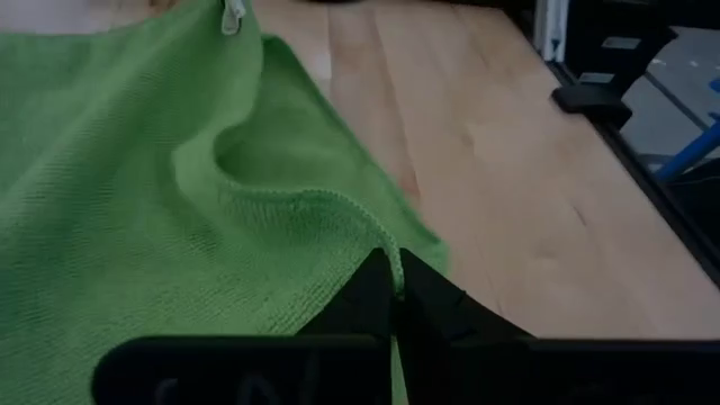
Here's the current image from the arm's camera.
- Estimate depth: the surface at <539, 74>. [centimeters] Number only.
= 30.5
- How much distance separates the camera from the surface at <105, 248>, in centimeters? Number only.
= 15.0
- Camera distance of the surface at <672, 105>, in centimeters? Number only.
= 209.9
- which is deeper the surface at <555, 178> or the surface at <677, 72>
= surface at <677, 72>
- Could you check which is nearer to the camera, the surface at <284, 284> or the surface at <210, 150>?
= surface at <284, 284>
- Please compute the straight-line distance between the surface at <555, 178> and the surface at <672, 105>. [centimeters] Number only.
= 258.9
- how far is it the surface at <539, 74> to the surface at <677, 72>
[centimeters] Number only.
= 298.7
